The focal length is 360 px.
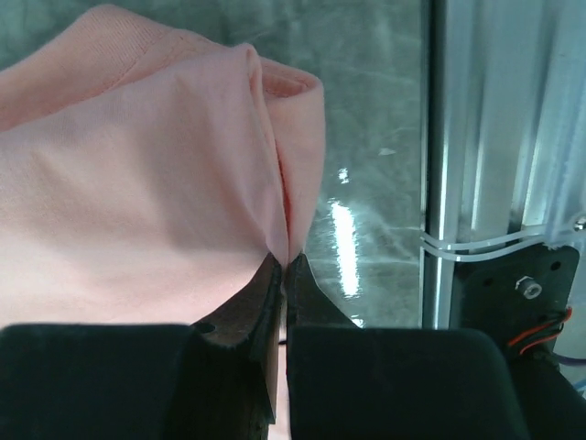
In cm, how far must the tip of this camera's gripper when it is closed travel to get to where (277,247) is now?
1.1

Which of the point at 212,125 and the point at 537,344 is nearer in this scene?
the point at 212,125

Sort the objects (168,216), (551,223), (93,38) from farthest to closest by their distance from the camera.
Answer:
1. (551,223)
2. (168,216)
3. (93,38)

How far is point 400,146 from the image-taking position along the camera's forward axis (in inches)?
6.38

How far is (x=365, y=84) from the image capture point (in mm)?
147

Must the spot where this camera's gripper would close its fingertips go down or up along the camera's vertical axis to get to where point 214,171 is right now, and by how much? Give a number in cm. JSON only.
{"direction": "up", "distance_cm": 3.6}

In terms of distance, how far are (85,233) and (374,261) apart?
135 millimetres

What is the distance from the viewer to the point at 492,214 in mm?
185

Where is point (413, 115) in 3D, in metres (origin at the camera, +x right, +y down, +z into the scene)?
(0.049, -0.044, 0.156)

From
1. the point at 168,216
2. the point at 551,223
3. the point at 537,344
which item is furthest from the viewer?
the point at 537,344

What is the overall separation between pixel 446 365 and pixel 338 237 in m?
0.15

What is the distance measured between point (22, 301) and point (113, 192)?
70 mm

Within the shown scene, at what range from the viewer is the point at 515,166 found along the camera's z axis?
17.5 cm

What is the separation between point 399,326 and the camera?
0.21 metres

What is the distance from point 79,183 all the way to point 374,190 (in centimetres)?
12.4

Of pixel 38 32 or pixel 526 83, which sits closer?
pixel 38 32

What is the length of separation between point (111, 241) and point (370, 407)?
0.469 feet

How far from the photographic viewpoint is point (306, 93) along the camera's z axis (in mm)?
130

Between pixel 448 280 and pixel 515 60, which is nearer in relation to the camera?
pixel 515 60

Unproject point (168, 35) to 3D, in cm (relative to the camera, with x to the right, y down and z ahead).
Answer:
(-4.5, -6.2, 12.2)

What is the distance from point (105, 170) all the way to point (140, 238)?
30mm

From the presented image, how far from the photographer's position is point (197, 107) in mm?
128

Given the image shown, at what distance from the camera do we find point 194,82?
12.3 cm

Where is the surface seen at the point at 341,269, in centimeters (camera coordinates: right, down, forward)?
(2.1, 2.7, 18.8)

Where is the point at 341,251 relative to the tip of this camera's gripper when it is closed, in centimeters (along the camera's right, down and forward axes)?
(2.6, -0.1, 3.4)

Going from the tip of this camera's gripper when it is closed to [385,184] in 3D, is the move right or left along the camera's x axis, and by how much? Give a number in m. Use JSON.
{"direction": "right", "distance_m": 0.046}

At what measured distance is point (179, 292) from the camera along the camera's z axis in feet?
0.53
